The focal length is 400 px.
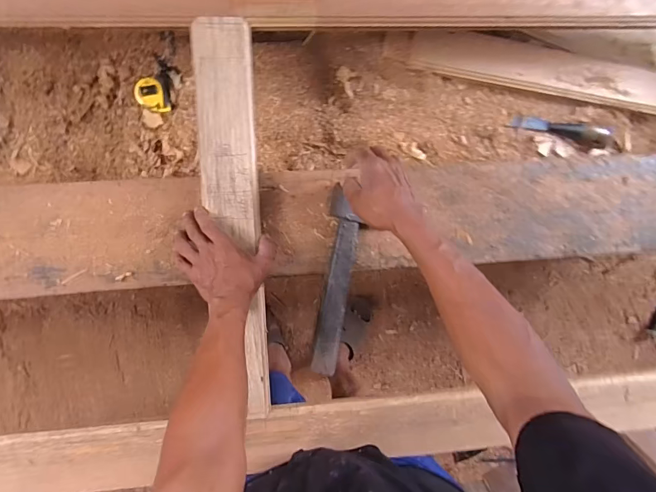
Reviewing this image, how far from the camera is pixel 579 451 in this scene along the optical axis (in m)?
0.309

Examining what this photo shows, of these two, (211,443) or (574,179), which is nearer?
(211,443)

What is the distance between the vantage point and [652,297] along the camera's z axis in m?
1.489

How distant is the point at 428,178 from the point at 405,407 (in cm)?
39.5

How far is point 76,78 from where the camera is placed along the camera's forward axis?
70.4cm

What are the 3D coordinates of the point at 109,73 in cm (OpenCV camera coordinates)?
(-41.5, -32.7, 71.4)

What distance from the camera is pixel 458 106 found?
84.2 centimetres

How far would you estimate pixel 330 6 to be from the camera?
0.613 metres

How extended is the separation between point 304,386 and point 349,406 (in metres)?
0.672

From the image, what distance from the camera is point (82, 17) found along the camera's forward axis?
544mm

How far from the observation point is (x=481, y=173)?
2.410ft

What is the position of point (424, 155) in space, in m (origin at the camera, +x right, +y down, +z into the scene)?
(0.190, -0.181, 0.827)

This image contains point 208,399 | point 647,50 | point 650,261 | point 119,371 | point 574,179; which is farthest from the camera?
point 650,261

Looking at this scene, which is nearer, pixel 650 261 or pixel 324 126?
pixel 324 126

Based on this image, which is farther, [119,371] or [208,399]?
[119,371]

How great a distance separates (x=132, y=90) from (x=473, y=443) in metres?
0.878

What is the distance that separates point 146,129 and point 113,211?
0.218 m

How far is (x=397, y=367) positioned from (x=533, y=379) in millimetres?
1028

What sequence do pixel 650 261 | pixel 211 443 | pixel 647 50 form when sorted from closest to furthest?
1. pixel 211 443
2. pixel 647 50
3. pixel 650 261

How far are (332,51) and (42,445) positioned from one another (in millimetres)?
851

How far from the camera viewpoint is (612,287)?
1460 mm

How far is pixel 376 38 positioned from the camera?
79.0cm

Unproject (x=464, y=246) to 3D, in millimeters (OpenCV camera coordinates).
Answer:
(235, 0, 727)
